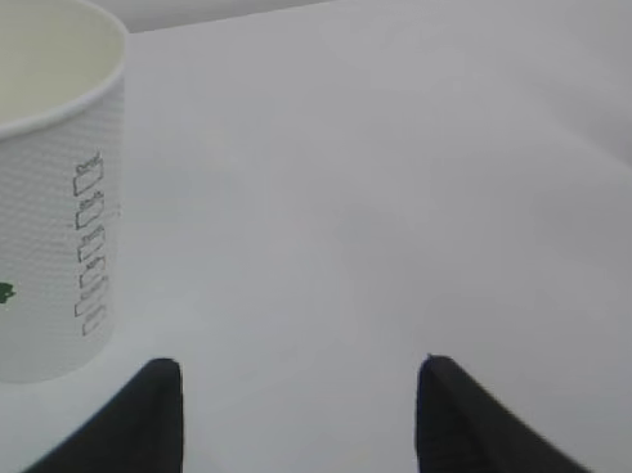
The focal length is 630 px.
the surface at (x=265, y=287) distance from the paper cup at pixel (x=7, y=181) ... 5 inches
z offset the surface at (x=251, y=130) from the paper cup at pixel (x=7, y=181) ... 8 inches
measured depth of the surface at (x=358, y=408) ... 9 inches
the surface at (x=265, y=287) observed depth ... 11 inches
